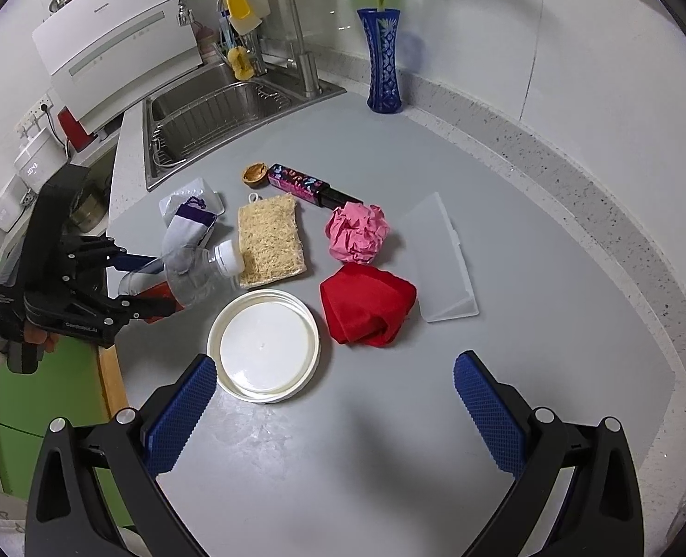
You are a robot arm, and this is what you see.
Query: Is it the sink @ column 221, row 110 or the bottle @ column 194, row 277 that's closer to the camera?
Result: The bottle.
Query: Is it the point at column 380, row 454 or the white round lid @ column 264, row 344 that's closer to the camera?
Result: The point at column 380, row 454.
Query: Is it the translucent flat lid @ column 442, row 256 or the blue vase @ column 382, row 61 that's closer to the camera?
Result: The translucent flat lid.
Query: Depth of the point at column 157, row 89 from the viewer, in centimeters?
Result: Around 74.3 cm.
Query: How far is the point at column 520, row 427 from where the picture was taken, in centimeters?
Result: Around 6.2 cm.
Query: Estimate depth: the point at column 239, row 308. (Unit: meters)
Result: Around 0.244 m.
